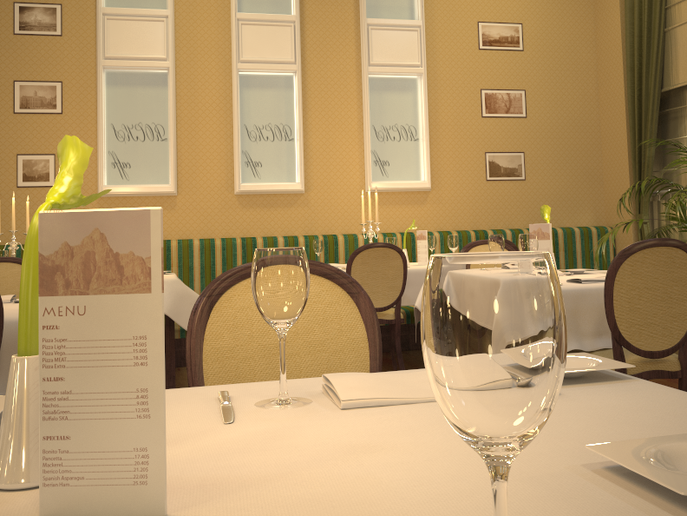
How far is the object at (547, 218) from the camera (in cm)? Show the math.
Edges: (541, 205), (560, 267)
Actual size: about 32.5 cm
Size in the image = sqrt((560 - 541)^2 + (267 - 205)^2) = 65 px
Focal length: about 770 px
Depth = focal length * actual size / size in the image = 770 * 32.5 / 65 = 385.0 cm
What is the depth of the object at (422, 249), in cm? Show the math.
Edges: (421, 229), (422, 264)
Actual size: about 27.6 cm
Size in the image = sqrt((422 - 421)^2 + (264 - 229)^2) = 35 px
Depth = focal length * actual size / size in the image = 770 * 27.6 / 35 = 607.2 cm
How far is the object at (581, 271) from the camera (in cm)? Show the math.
Edges: (559, 272), (596, 270)
Actual size: about 20.4 cm
Size in the image = sqrt((596 - 559)^2 + (272 - 270)^2) = 37 px
Depth = focal length * actual size / size in the image = 770 * 20.4 / 37 = 424.5 cm
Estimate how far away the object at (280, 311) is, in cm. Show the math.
Edges: (279, 248), (285, 407)
Actual size: about 23.7 cm
Size in the image = sqrt((285 - 279)^2 + (407 - 248)^2) = 159 px
Depth = focal length * actual size / size in the image = 770 * 23.7 / 159 = 114.8 cm
